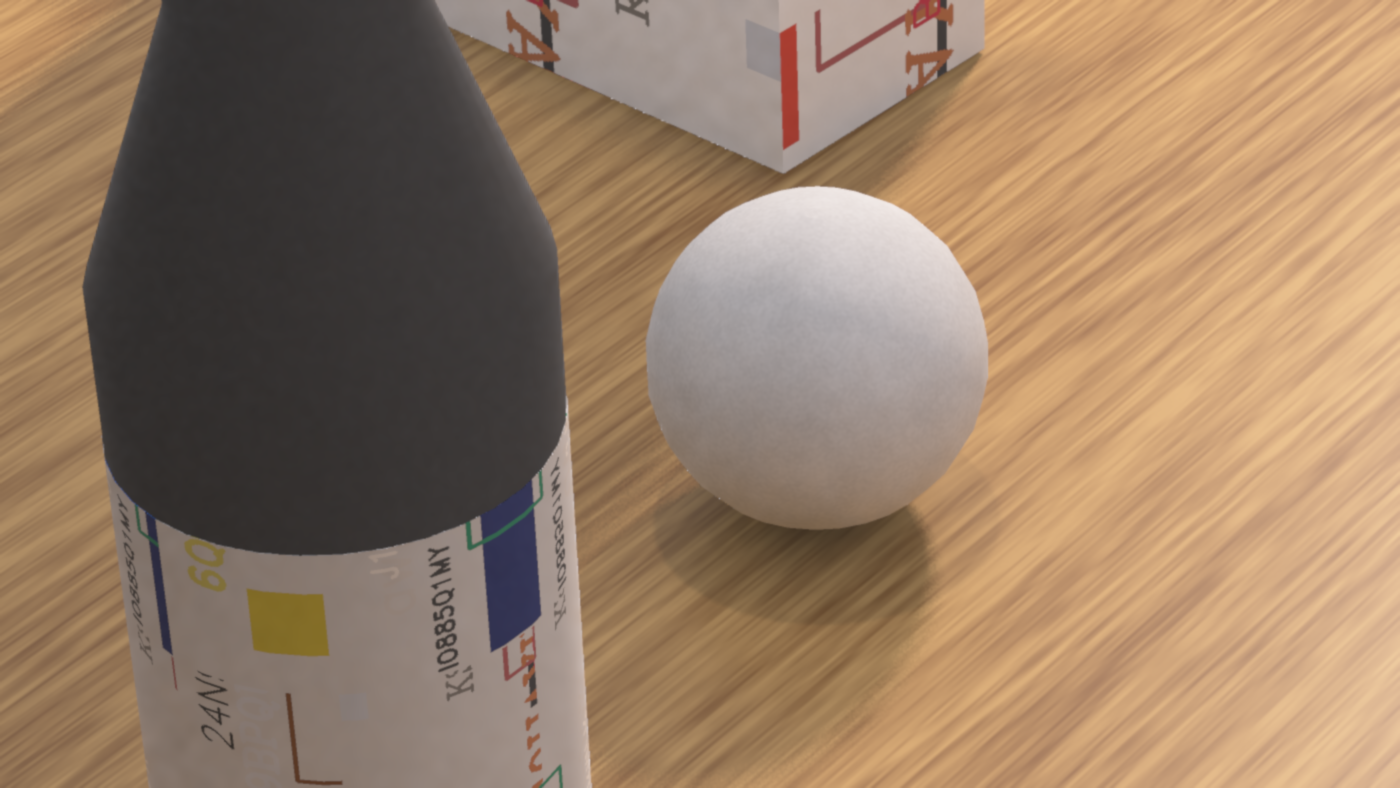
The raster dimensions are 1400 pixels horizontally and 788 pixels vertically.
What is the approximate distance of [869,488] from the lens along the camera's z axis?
0.719m

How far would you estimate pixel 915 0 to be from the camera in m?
0.849

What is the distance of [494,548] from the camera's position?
22.01 inches

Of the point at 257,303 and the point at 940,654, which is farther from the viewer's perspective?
the point at 940,654

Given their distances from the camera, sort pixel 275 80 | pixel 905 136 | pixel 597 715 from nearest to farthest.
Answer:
pixel 275 80 → pixel 597 715 → pixel 905 136

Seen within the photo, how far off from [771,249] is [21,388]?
0.152 meters

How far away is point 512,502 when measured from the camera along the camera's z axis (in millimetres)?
558

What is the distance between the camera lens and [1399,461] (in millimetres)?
755

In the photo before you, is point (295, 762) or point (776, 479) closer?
point (295, 762)

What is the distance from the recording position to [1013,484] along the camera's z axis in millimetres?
753

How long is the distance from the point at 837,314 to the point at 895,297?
0.034 ft

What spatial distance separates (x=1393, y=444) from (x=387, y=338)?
27.3 centimetres

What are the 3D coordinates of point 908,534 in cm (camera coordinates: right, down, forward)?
(3.5, 2.3, 74.2)

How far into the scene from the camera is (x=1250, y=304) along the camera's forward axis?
31.33 inches

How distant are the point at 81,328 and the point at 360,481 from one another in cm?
26.9

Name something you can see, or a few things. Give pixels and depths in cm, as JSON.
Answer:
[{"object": "ball", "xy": [816, 358], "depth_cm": 70.7}]

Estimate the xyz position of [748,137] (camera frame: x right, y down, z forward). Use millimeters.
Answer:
(9, -48, 839)

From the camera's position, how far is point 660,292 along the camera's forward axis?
28.84 inches
